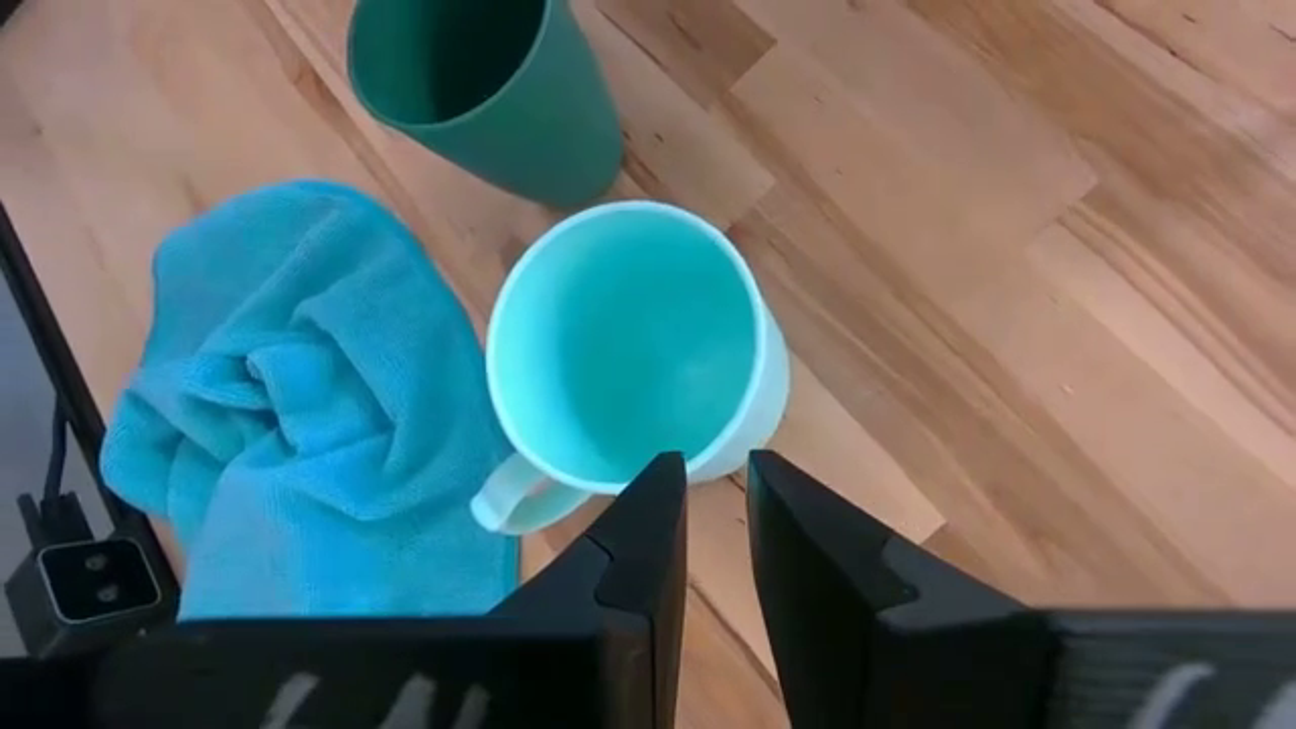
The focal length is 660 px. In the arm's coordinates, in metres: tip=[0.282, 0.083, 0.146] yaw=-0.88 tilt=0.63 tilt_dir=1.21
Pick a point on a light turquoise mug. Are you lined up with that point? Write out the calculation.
Light turquoise mug: at (636, 351)
Going straight down, the gripper lands at: (827, 483)
Offset right in the picture: about -0.075 m
Offset up in the picture: about 0.054 m
Picture right, in the arm's axes = (cos(yaw), sin(yaw)) = (cos(-0.88), sin(-0.88)) = (0.637, -0.771)
Picture up, in the arm's axes = (-sin(yaw), cos(yaw)) = (0.771, 0.637)
Move = offset right * picture right + offset up * picture up = -0.075 * (0.637, -0.771) + 0.054 * (0.771, 0.637) = (-0.006, 0.092) m
Goal = tip + move = (0.282, 0.083) + (-0.006, 0.092) = (0.276, 0.175) m
Length of the move = sqrt((-0.006)^2 + 0.092^2) = 0.092 m
Lined up (within 0.02 m)? 0.092 >= 0.02, so no
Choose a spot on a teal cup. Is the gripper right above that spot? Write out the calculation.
Teal cup: at (474, 71)
Going straight down, the gripper lands at: (827, 483)
Offset right in the picture: about -0.130 m
Offset up in the picture: about 0.168 m
Picture right, in the arm's axes = (cos(yaw), sin(yaw)) = (cos(-0.88), sin(-0.88)) = (0.637, -0.771)
Picture up, in the arm's axes = (-sin(yaw), cos(yaw)) = (0.771, 0.637)
Move = offset right * picture right + offset up * picture up = -0.130 * (0.637, -0.771) + 0.168 * (0.771, 0.637) = (0.047, 0.207) m
Goal = tip + move = (0.282, 0.083) + (0.047, 0.207) = (0.329, 0.290) m
Length of the move = sqrt(0.047^2 + 0.207^2) = 0.212 m
Lined up (within 0.02 m)? 0.212 >= 0.02, so no
